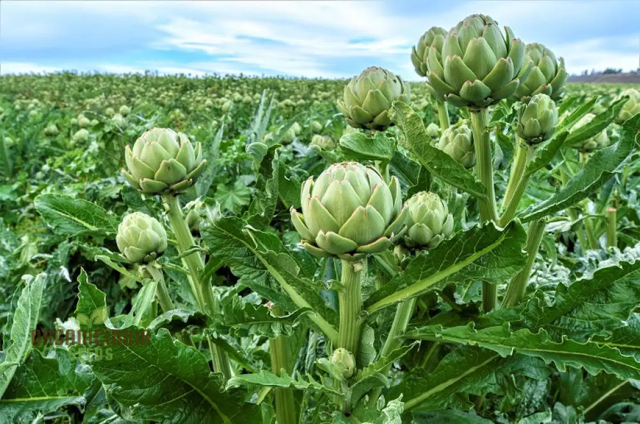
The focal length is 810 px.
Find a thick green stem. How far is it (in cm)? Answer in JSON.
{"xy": [489, 186], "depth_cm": 90.4}
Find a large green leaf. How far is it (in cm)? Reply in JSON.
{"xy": [457, 264], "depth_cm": 79.3}
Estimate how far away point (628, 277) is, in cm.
81.0
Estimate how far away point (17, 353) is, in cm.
94.8
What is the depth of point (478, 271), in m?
0.785
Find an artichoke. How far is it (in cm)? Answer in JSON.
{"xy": [349, 212], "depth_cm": 73.4}
